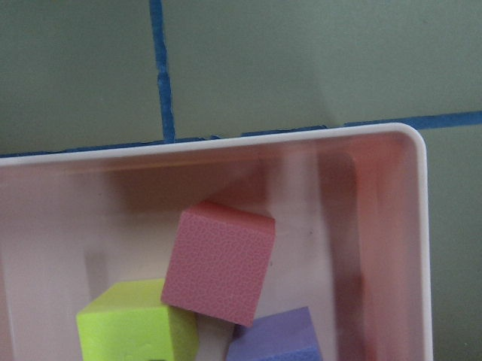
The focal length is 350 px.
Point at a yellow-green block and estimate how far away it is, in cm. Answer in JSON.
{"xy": [126, 325], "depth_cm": 23.2}
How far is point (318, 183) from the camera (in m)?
0.272
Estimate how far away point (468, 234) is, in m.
0.265
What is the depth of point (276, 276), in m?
0.279
